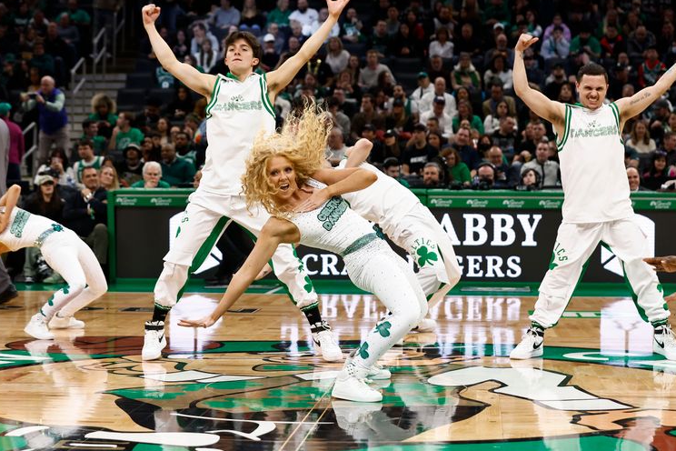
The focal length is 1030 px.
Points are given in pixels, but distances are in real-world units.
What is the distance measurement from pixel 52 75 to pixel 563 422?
47.1 feet

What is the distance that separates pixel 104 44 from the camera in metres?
18.8

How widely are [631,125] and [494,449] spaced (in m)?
10.9

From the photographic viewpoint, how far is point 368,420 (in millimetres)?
5072

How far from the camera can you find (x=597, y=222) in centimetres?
689

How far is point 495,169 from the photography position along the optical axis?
43.2 ft

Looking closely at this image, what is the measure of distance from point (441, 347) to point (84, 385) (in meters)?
2.67

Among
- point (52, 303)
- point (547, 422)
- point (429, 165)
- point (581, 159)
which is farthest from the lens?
point (429, 165)

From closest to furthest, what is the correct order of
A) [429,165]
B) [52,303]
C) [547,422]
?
[547,422], [52,303], [429,165]

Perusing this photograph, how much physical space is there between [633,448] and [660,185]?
886 centimetres

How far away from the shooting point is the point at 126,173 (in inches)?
549

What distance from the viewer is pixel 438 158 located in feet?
41.7

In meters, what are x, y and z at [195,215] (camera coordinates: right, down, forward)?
(-0.97, -0.07, 6.99)

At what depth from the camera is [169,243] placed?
1208 cm

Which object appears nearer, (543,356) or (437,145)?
(543,356)

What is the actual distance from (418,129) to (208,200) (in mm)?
7171

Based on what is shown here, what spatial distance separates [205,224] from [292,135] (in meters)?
1.47

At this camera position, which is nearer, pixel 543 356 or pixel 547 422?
pixel 547 422

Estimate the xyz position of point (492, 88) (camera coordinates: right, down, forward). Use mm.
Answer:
(2288, -2020, 15149)

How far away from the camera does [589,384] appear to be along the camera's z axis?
237 inches

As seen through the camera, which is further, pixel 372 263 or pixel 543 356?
pixel 543 356

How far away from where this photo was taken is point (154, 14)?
7.20 m

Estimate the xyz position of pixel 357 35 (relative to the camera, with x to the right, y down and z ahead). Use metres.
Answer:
(0.34, -3.28, 17.74)
